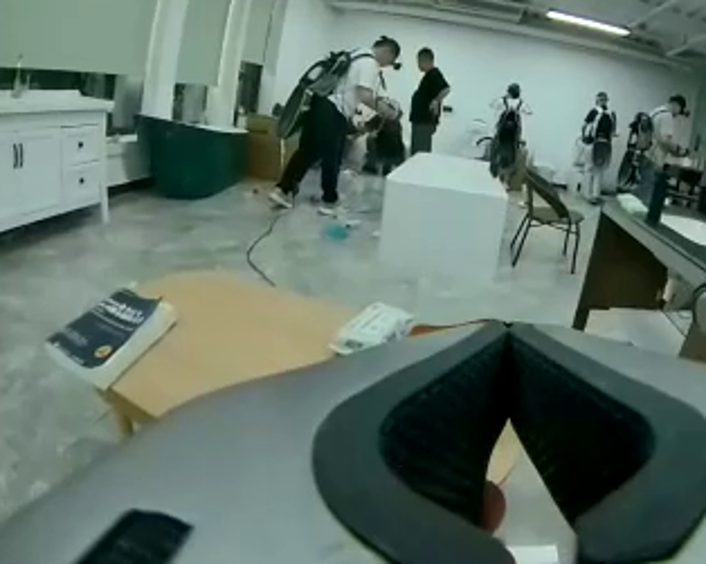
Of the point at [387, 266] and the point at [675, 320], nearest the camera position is the point at [675, 320].
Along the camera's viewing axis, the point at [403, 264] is 219 centimeters out.
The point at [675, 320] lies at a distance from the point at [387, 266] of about 167 centimeters.
